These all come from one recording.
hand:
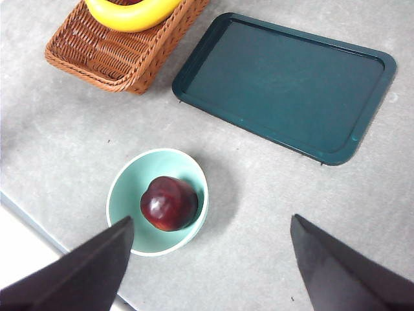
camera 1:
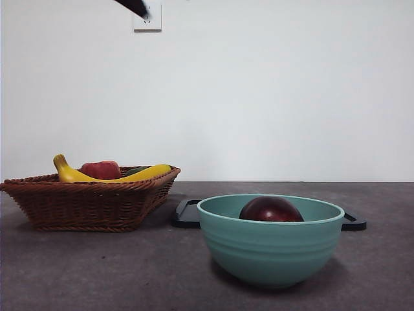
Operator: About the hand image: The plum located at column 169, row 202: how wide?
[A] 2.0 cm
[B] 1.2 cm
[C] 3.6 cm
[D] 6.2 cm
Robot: [D] 6.2 cm
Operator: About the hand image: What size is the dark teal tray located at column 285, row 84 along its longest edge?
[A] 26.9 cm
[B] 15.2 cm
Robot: [A] 26.9 cm
